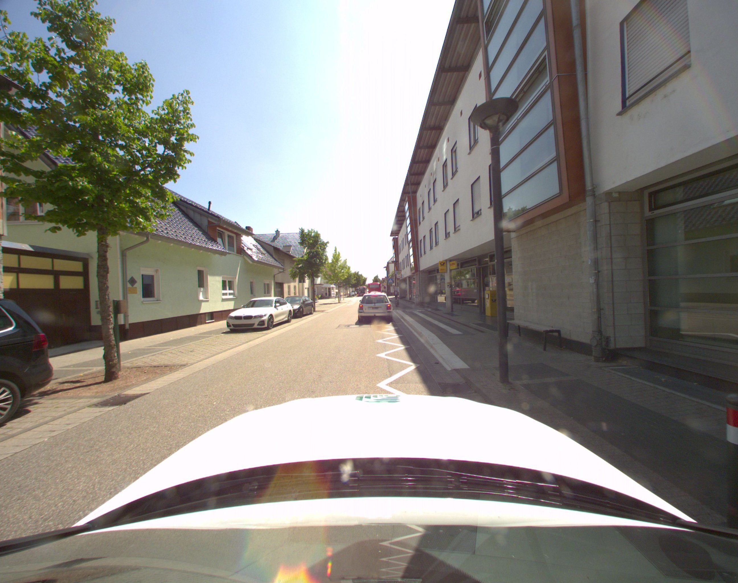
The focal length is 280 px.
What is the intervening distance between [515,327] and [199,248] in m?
14.5

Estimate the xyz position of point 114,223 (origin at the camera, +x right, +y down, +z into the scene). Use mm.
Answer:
(-4857, -1220, 5172)

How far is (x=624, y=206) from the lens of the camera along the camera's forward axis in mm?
5004

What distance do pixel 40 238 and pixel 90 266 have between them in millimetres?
2067

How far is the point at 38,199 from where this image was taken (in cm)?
450

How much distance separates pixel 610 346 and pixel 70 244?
16543 millimetres

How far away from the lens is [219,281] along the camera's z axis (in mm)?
16924

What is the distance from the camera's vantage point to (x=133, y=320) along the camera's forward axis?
35.1 ft

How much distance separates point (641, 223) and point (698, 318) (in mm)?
2180

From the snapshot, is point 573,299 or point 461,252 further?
point 461,252

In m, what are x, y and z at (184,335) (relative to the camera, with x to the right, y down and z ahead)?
(-7.68, 1.83, 11.15)

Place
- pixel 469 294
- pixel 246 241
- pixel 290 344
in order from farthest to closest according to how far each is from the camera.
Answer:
pixel 246 241, pixel 469 294, pixel 290 344

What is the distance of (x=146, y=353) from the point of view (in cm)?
803

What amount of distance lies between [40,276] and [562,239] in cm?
1481

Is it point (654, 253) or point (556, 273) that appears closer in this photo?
point (654, 253)

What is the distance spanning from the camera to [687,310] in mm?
4304

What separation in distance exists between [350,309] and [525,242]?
17828mm

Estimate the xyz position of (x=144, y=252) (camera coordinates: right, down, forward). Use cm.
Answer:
(-946, -154, 1138)

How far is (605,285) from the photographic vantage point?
16.5 ft

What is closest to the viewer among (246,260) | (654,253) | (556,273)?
(654,253)

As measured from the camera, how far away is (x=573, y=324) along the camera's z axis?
586 cm

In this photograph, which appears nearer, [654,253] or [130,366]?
[654,253]

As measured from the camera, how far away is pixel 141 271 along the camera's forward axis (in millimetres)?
11303
